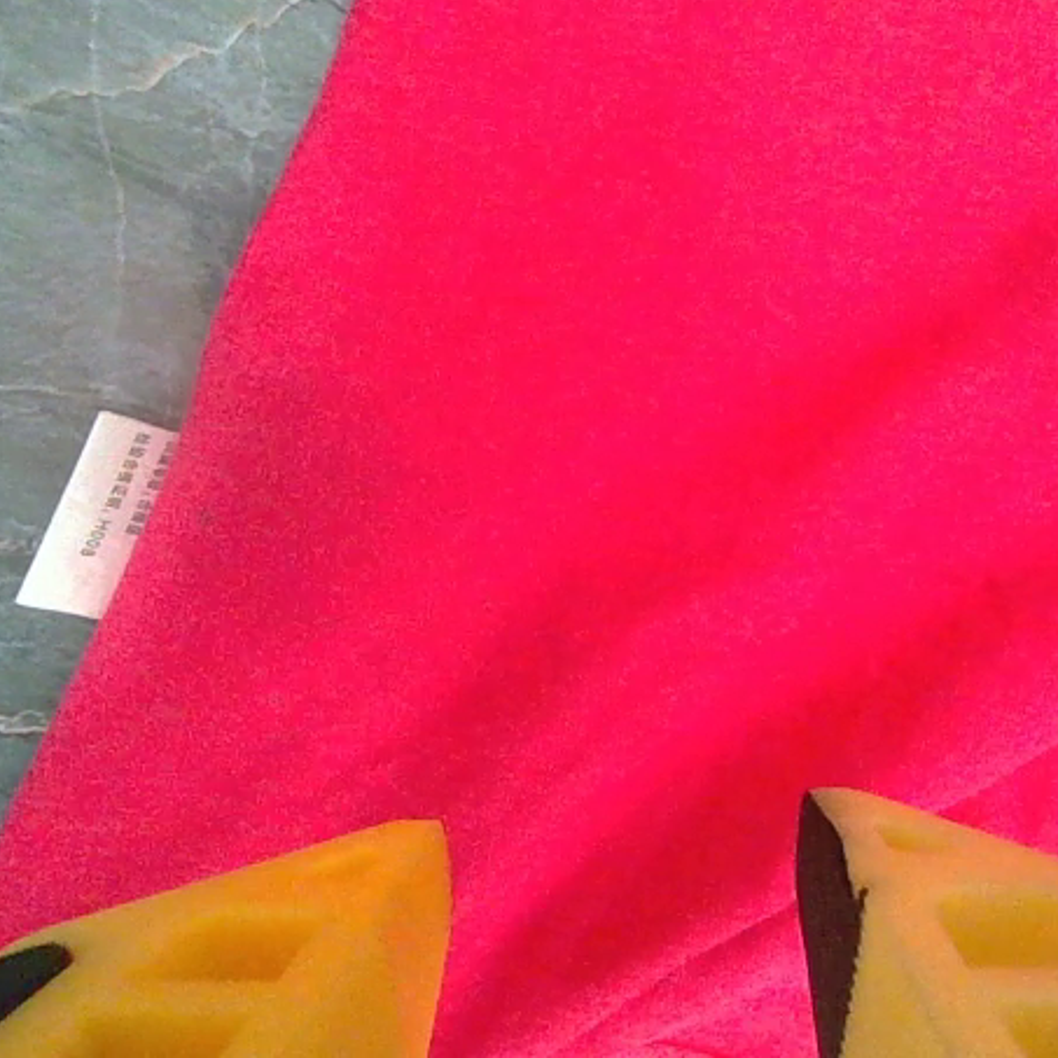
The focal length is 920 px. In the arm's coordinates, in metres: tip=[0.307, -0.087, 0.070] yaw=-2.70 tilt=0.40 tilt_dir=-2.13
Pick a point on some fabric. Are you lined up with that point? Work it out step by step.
Fabric: at (774, 370)
Spot straight below the gripper: (505, 642)
Error right in the picture ≈ 0.045 m
Error up in the picture ≈ 0.042 m
Picture right, in the arm's axes = (cos(yaw), sin(yaw)) = (cos(-2.70), sin(-2.70)) = (-0.904, -0.427)
Picture up, in the arm's axes = (-sin(yaw), cos(yaw)) = (0.427, -0.904)
Move = error right * picture right + error up * picture up = 0.045 * (-0.904, -0.427) + 0.042 * (0.427, -0.904) = (-0.023, -0.057) m
Goal = tip + move = (0.307, -0.087) + (-0.023, -0.057) = (0.284, -0.144) m
Length of the move = sqrt((-0.023)^2 + (-0.057)^2) = 0.061 m
Lined up (within 0.02 m)? 0.061 >= 0.02, so no
